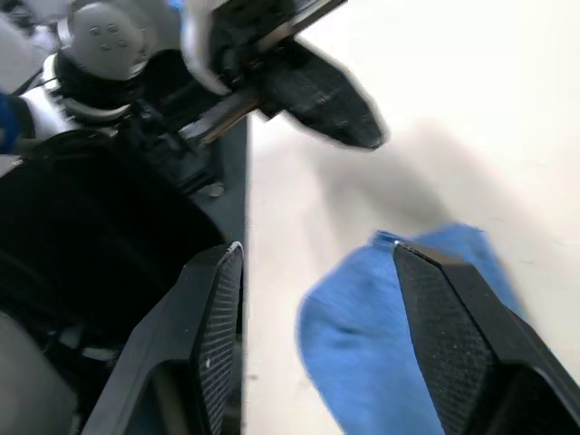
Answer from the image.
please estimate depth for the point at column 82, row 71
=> The distance between the lens and the point at column 82, row 71 is 24.1 centimeters.
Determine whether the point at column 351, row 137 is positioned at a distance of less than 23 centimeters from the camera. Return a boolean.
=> True
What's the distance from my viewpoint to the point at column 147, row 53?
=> The z-distance from the camera to the point at column 147, row 53 is 23.0 centimeters.
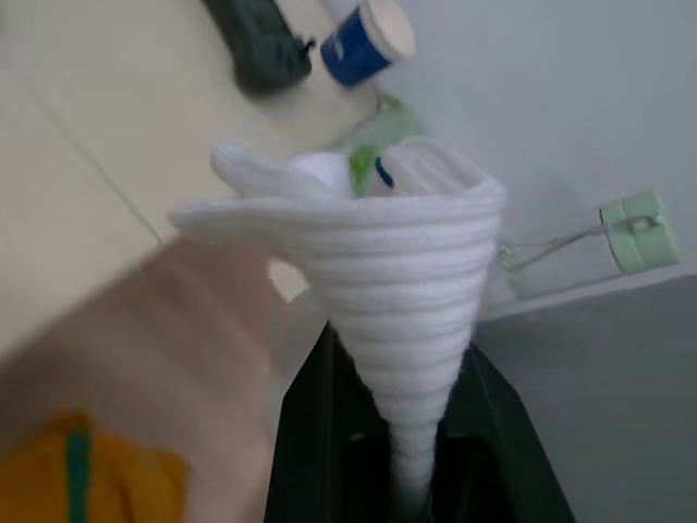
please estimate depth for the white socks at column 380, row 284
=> The distance between the lens and the white socks at column 380, row 284 is 5.8 centimeters.
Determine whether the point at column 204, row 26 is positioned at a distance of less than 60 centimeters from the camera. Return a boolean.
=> True
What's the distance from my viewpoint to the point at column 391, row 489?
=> The z-distance from the camera to the point at column 391, row 489 is 6.2 centimeters.
